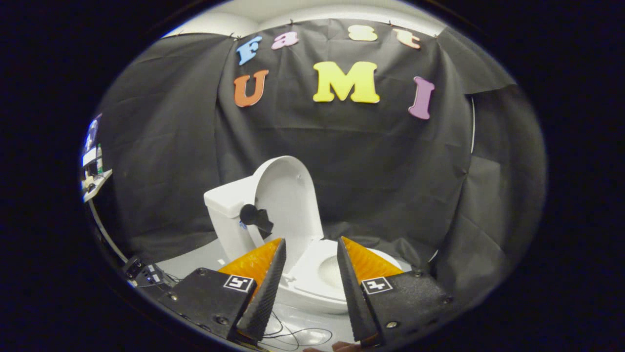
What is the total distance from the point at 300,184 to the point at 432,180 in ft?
2.733

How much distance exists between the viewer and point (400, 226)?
40.82 inches

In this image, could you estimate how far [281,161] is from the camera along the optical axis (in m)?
0.468

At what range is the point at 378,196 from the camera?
1.045 metres

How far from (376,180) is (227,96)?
1451mm

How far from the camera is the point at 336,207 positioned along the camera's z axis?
1169 mm

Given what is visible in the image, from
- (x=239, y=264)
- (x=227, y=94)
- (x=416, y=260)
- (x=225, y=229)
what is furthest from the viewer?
(x=227, y=94)

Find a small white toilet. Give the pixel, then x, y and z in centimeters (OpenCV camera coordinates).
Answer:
[312, 284], at (-1.3, 38.6, 39.1)

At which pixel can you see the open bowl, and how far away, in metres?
(332, 271), 0.569 metres

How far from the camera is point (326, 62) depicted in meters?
0.756

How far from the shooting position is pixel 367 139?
2.998 feet

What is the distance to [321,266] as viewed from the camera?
20.01 inches

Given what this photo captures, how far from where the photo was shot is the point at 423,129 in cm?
75.5

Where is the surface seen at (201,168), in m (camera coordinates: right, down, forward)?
(-0.984, -0.095, 1.078)

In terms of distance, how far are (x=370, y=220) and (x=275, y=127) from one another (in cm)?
107.1

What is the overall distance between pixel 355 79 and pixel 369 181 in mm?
775

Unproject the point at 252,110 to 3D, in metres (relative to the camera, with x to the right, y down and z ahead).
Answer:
(-0.511, -0.618, 1.065)

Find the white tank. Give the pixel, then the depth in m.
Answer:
[227,203], 0.313 m

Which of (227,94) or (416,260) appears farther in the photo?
(227,94)

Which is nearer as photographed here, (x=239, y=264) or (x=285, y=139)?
(x=239, y=264)
